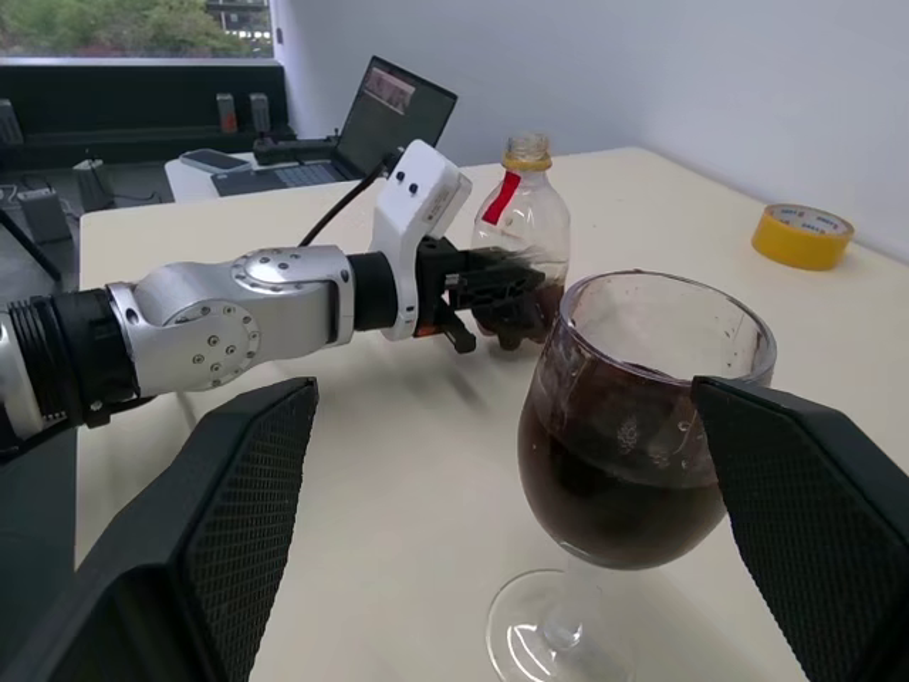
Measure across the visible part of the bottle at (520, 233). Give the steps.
Actual size ≈ 13.7 cm
Edges: (520, 135), (520, 343)
Apparent size = 343 - 135 = 208 px
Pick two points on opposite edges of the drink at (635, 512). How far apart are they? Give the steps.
Actual size ≈ 5.9 cm
Edges: (520, 460), (699, 542)
Apparent size = √((699 - 520)² + (542 - 460)²) = 197 px
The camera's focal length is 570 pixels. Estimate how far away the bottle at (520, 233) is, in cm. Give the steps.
Depth = focal length × actual size / apparent size = 570 × 13.7 / 208 = 37.5 cm
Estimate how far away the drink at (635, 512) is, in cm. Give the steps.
Depth = focal length × actual size / apparent size = 570 × 5.9 / 197 = 17.1 cm
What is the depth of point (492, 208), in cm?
35.9
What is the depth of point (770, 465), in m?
0.08
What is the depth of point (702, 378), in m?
0.10
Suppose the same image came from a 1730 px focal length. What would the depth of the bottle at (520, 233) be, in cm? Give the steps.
Depth = focal length × actual size / apparent size = 1730 × 13.7 / 208 = 113.9 cm
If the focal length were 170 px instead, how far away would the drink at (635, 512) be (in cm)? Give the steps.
Depth = focal length × actual size / apparent size = 170 × 5.9 / 197 = 5.1 cm
